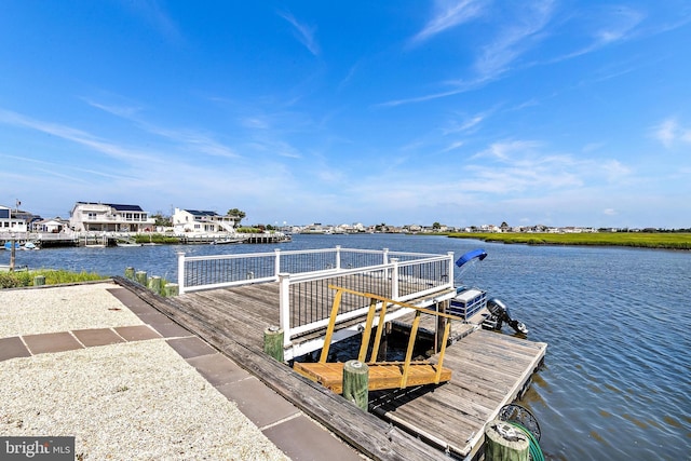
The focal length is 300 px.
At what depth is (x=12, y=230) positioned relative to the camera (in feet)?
170

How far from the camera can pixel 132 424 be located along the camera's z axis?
3.01 metres

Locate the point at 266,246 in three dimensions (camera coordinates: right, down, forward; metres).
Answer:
(-17.14, 3.50, 63.88)

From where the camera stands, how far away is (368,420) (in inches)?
121

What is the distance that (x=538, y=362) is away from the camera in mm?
8594

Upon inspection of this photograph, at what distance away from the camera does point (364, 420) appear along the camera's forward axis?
3.06 m

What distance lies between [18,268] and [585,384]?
30.4 meters

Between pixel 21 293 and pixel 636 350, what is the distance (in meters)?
20.0

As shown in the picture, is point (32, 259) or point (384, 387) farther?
point (32, 259)

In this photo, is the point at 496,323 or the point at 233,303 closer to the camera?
the point at 233,303

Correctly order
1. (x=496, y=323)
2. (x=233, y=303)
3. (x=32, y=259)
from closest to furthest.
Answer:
(x=233, y=303), (x=496, y=323), (x=32, y=259)

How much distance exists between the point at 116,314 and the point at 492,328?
42.2ft

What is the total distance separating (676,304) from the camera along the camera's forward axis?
649 inches

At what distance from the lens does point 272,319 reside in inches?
264

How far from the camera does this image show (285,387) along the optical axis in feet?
12.2

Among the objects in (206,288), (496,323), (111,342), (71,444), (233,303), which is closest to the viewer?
(71,444)

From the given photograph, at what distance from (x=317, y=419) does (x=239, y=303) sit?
532cm

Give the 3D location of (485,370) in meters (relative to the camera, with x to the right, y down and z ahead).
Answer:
(3.55, 3.57, 7.51)

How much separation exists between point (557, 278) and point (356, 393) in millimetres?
28020

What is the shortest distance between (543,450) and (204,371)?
658cm

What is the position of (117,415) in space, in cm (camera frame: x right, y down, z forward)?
(-244, 197, 316)

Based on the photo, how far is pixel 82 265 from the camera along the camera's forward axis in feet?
96.7

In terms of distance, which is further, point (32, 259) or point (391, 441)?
point (32, 259)
